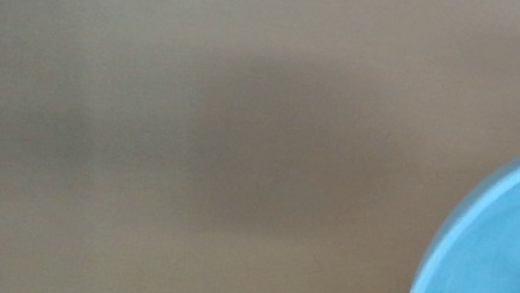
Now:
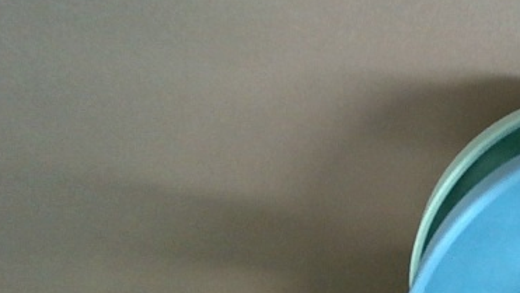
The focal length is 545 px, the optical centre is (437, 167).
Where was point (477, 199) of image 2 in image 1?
moved
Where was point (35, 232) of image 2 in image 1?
[378, 241]
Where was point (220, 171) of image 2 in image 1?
hidden
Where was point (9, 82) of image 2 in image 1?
[373, 173]
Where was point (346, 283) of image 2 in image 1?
out of view
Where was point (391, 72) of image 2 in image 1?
out of view
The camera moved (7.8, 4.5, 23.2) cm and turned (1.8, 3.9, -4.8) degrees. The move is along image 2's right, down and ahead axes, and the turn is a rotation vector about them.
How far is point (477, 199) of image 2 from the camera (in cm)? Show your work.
Same point in image 1: it moved, so can't triangulate
Estimated depth ~ 14.0 cm
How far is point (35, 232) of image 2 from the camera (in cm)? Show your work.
Same point in image 1: (378, 241)
Lens distortion: small
Corrected for the turn = (378, 241) rotated by (-1.8, -3.9, 4.8) degrees = (333, 252)
Parallax in x = 333 - 35 = 298 px
Pixels from centre = 333 - 437 = -104 px
Depth = (focal length * move right - pixels from centre * move ahead) / parallax = (545 * 7.8 - (-104) * 23.2) / 298 = (4251 - (-2412.8)) / 298 = 6663.8 / 298 = 22.4 cm
